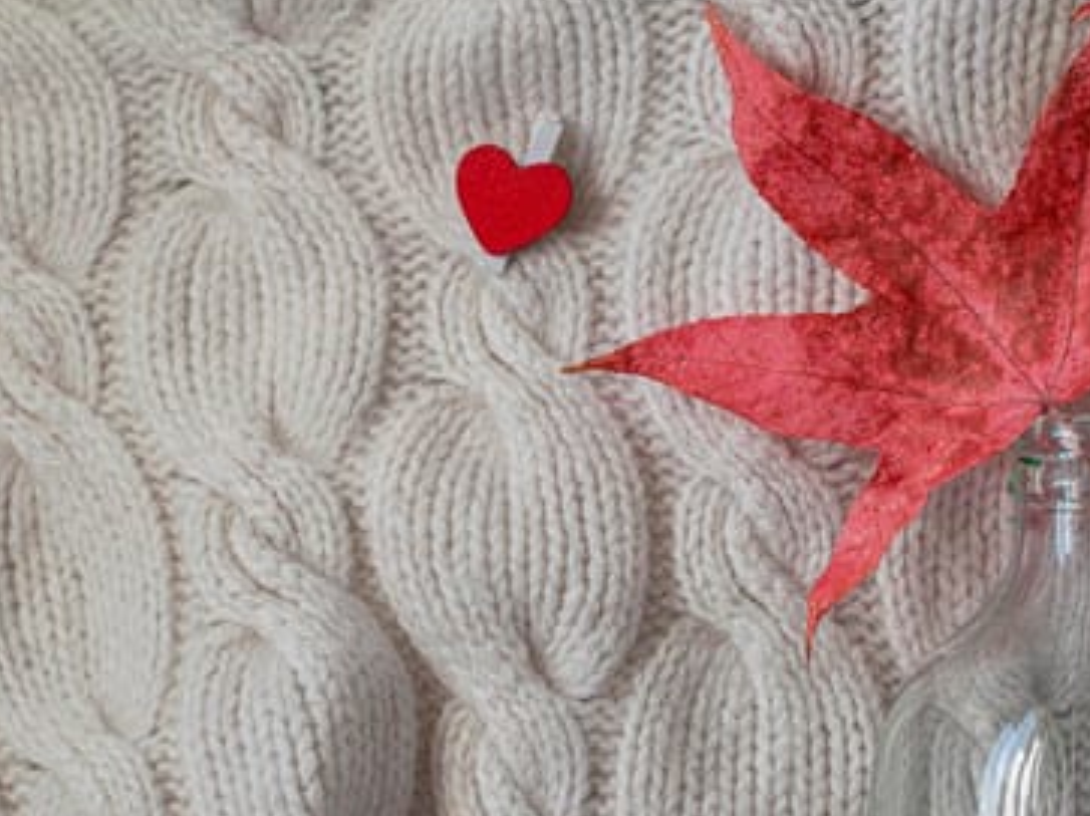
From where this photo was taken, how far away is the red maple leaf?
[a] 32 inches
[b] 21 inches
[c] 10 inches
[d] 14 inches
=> [d]
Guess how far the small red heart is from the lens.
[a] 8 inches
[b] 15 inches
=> [b]
